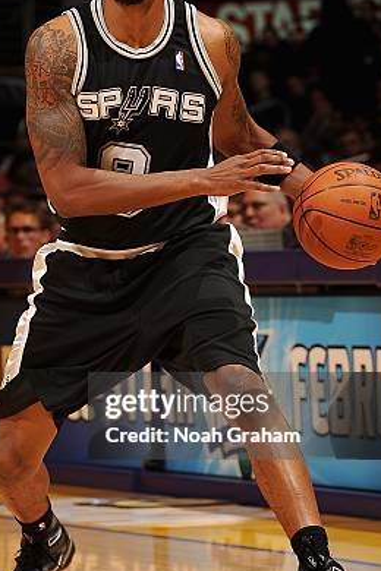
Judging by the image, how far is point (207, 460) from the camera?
29.7 feet

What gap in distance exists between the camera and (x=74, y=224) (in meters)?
5.60

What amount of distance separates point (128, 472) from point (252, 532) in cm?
160

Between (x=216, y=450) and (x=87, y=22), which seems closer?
(x=87, y=22)

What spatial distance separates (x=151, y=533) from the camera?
25.8 feet

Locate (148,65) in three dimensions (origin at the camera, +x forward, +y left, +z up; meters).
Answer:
(5.51, 0.13, 0.69)

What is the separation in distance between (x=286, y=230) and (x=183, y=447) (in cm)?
142

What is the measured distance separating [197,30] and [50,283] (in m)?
0.94

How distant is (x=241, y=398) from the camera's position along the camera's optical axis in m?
5.16

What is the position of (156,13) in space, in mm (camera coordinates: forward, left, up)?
(5556, 109, 858)

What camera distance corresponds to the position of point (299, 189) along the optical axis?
5.54 metres

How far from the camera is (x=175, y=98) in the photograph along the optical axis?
549cm

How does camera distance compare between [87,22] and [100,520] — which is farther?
[100,520]

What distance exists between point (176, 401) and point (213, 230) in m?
3.39

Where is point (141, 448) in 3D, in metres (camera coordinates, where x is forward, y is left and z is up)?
(9.38, 0.26, -0.87)

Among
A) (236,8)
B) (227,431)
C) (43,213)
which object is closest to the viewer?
(227,431)

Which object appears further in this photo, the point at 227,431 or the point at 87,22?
the point at 227,431

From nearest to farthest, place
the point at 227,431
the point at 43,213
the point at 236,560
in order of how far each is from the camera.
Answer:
the point at 236,560 → the point at 227,431 → the point at 43,213

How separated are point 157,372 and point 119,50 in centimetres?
362

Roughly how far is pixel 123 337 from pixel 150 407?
3.70 m

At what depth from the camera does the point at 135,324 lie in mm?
5456

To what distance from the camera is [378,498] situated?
322 inches

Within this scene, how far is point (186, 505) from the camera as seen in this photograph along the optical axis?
8.83 m
